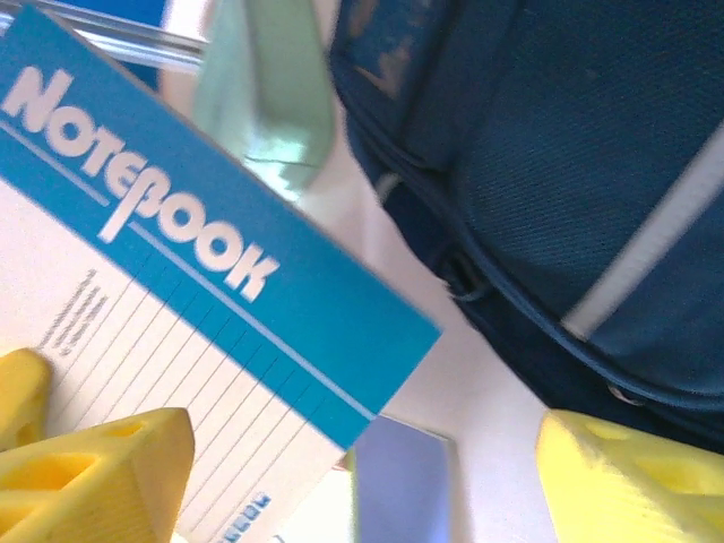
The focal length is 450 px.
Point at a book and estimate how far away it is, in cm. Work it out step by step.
Pixel: (166, 283)
Endpoints: (52, 393), (238, 165)
Span in pixels = √((238 − 52)² + (393 − 165)²) = 294 px
Actual span ≈ 11.7 cm
Distance = focal length × actual span / span in pixels = 450 × 11.7 / 294 = 17.9 cm
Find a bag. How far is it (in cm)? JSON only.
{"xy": [536, 141], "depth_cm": 18.3}
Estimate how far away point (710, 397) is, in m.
0.14
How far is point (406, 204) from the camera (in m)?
0.30
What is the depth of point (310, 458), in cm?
16.8
